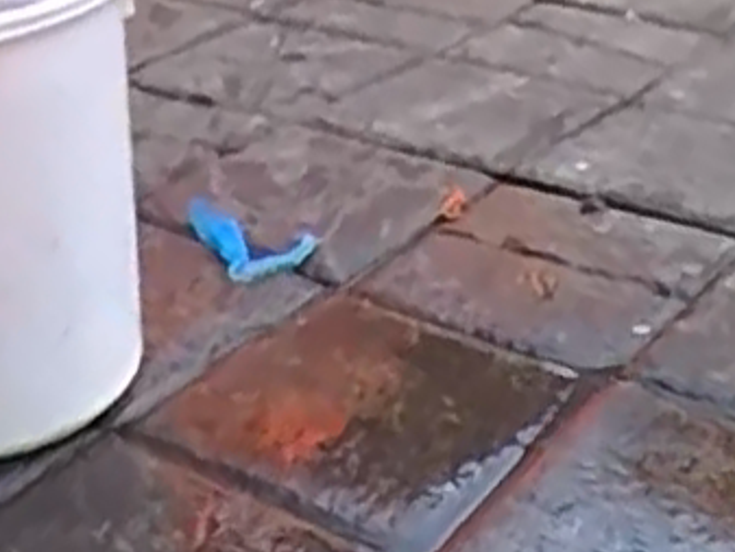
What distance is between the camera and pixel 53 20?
66.1 centimetres

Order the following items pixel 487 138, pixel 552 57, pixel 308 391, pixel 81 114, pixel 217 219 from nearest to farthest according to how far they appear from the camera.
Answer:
pixel 81 114 → pixel 308 391 → pixel 217 219 → pixel 487 138 → pixel 552 57

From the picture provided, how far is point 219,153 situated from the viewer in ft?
4.00

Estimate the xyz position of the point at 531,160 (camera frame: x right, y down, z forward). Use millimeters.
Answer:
(132, -93, 1130)

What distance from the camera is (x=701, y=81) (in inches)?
57.01

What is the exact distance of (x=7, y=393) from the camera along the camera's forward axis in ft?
2.46

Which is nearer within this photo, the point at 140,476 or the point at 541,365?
the point at 140,476

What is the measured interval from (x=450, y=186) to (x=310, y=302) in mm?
193

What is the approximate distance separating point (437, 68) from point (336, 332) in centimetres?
54.7

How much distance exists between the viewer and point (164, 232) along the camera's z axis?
1.04 meters

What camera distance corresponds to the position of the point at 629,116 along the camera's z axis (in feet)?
4.14

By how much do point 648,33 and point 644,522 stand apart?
0.89 m

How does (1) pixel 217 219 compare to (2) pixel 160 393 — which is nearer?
(2) pixel 160 393

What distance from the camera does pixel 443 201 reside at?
1092mm

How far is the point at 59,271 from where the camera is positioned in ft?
2.47

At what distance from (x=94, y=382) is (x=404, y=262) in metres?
0.28

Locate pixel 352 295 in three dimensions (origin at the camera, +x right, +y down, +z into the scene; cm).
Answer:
(-1.0, 1.4, 96.9)

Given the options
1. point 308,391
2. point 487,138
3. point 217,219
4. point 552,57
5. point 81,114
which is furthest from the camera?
point 552,57

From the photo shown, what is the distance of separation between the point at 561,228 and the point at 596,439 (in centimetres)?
30.3

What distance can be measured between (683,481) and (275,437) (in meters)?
0.23

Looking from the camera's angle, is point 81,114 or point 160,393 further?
point 160,393

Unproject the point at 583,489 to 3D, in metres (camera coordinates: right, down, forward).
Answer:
(0.117, 0.115, 0.747)

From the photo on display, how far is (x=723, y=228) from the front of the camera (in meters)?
1.03
